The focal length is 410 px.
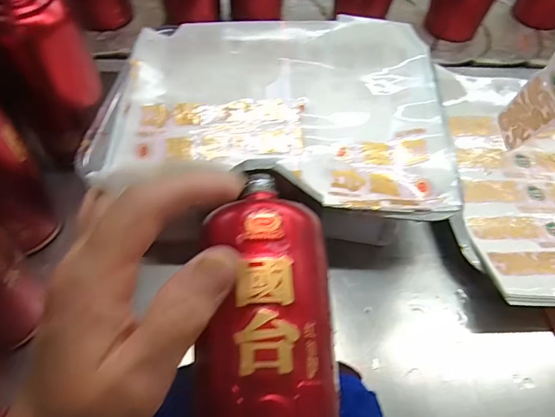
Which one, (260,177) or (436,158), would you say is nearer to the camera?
(260,177)

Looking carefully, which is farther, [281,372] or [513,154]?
[513,154]

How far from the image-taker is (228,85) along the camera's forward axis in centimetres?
45.5

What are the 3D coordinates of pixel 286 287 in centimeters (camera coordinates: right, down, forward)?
(0.5, 4.3, 22.2)

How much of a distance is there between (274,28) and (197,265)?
41.2 centimetres

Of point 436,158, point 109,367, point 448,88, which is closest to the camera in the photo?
point 109,367

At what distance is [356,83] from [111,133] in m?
0.27

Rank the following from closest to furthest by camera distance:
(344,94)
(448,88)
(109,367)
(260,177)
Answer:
(109,367) < (260,177) < (344,94) < (448,88)

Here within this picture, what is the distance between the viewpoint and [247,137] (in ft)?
1.34

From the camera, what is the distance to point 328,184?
1.203 ft

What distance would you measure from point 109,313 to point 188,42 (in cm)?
40.9

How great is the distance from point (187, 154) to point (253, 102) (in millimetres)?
100

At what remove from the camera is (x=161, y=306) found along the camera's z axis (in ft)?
0.49

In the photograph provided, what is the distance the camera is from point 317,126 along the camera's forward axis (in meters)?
0.43

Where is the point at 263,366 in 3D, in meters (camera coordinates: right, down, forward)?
(-0.007, 0.080, 0.205)

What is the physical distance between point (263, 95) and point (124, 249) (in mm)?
331

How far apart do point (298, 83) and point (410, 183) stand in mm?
178

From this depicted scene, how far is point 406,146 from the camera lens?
0.40m

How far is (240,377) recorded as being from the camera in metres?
0.20

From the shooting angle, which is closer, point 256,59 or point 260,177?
point 260,177

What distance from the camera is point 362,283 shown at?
0.56 meters

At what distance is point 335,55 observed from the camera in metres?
0.48

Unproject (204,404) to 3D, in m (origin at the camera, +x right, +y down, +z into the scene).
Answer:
(-0.040, 0.107, 0.222)
